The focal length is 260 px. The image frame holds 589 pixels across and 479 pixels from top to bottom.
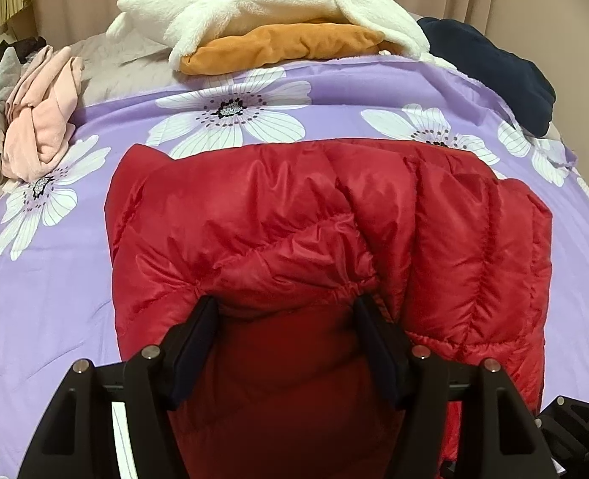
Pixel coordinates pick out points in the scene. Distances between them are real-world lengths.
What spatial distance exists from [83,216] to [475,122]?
1.865 ft

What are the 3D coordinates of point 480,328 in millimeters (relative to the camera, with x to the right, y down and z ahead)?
(99, 47, 106)

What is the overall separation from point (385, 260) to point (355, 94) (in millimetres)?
283

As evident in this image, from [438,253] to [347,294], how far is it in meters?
0.051

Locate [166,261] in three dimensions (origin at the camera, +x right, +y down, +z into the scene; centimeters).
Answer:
(-6.8, 1.2, 12.5)

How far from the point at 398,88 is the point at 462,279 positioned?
1.019ft

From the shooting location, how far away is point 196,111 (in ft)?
1.063

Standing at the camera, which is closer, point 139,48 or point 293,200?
point 293,200

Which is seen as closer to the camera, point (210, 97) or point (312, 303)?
point (312, 303)

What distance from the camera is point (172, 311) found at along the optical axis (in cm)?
11.4

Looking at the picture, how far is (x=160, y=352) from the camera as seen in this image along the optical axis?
7.6 centimetres

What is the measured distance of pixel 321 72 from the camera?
11.73 inches

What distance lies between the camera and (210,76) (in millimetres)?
303

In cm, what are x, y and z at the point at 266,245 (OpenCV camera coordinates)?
(-1.4, 0.3, 12.8)

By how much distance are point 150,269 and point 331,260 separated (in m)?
0.096

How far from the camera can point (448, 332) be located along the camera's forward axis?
0.110 meters

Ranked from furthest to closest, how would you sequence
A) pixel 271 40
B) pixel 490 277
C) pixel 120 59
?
pixel 120 59, pixel 271 40, pixel 490 277

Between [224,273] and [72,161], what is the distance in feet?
1.213

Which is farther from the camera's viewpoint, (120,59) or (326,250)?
(120,59)

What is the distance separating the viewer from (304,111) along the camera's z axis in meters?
0.310

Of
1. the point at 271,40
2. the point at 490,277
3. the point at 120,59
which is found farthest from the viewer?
the point at 120,59

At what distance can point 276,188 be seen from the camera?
0.123m

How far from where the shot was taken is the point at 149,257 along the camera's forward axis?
0.126m
